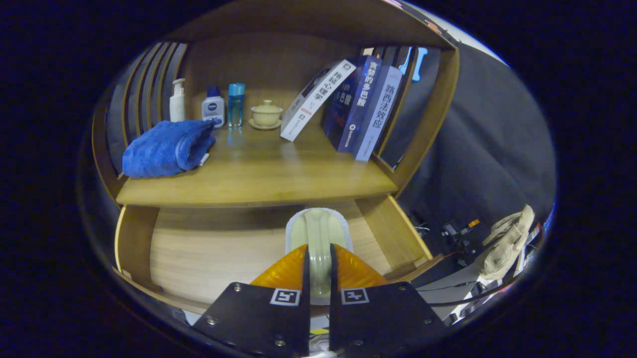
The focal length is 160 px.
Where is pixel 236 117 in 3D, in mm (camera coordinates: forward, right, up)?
(328, -210, 194)

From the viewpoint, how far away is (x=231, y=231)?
259 millimetres

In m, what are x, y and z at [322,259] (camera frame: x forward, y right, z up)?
(0.126, 0.001, -0.072)

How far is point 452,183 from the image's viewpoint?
77.9 centimetres

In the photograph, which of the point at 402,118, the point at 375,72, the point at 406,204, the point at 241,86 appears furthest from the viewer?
the point at 406,204

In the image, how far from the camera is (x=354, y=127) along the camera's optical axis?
31.2cm

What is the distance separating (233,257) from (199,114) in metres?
0.45

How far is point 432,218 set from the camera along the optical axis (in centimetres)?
94.4

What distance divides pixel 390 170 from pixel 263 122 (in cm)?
31.6

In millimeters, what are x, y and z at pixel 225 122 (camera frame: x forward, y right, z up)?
(360, -263, 199)

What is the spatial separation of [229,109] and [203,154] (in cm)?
16.5

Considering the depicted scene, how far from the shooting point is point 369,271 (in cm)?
9.5

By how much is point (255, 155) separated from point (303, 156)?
3.69 inches

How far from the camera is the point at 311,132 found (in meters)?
0.42

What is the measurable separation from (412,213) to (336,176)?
1.10 metres

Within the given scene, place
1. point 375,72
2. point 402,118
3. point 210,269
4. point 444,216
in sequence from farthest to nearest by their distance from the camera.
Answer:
point 444,216 > point 402,118 > point 375,72 > point 210,269

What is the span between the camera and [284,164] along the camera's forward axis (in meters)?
0.28

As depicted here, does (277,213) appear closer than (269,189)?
No

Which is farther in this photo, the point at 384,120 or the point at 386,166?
the point at 386,166

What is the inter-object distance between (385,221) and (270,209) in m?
0.23

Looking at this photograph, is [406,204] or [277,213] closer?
[277,213]

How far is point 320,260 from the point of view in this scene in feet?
0.41

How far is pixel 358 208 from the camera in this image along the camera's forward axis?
38.1cm
